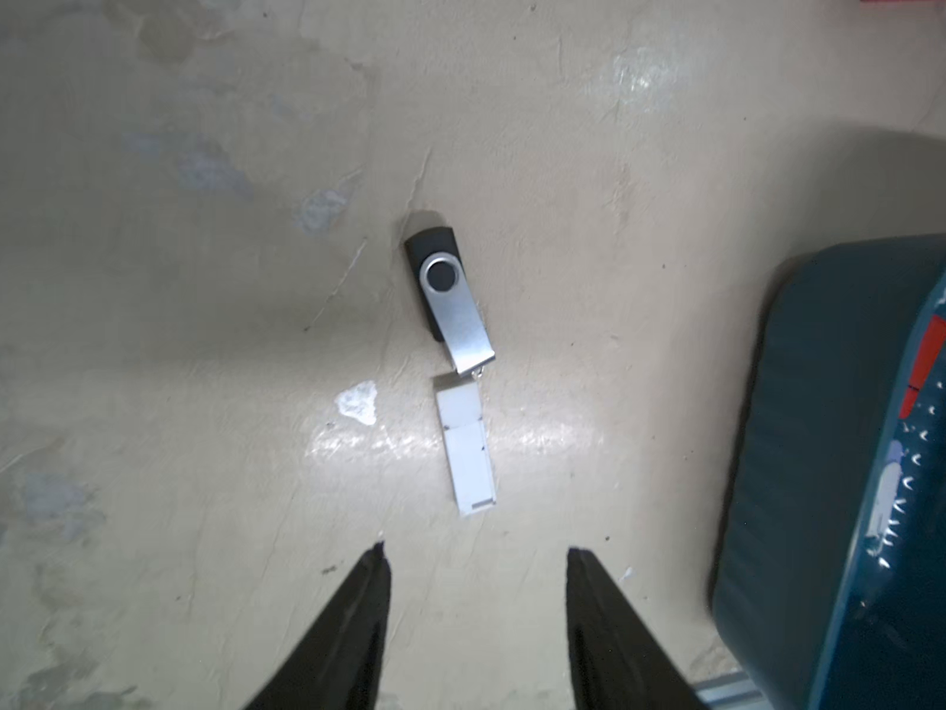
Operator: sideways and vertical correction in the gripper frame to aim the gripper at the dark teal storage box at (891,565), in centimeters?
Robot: 26.7cm to the right and 15.1cm down
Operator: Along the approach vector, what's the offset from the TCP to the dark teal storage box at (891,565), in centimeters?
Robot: ~11.0cm
